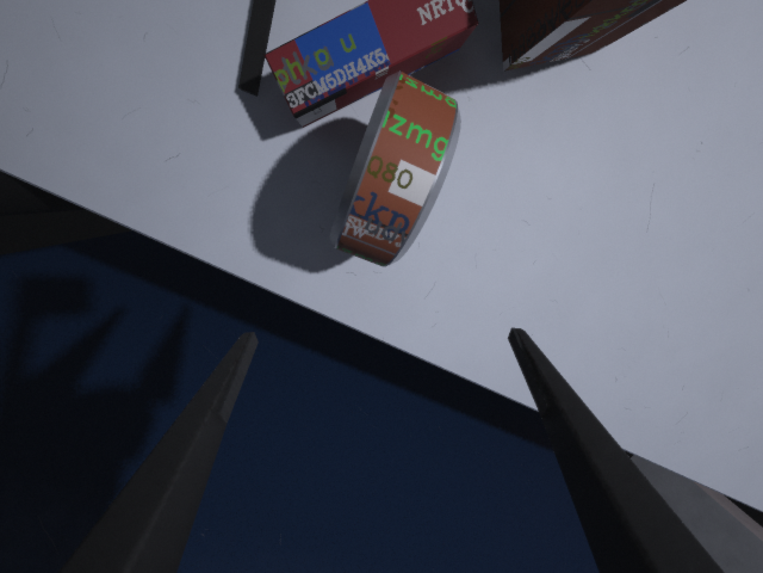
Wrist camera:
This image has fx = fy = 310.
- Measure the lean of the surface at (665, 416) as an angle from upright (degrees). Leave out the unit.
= 90
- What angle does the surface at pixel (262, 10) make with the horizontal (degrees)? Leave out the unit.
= 1
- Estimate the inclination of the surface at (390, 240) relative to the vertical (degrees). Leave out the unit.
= 54
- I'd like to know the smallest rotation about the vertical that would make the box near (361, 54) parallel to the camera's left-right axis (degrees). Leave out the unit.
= 24
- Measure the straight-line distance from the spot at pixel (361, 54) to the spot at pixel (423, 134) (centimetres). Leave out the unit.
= 7
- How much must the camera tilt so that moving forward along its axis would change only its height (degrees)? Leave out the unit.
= 18
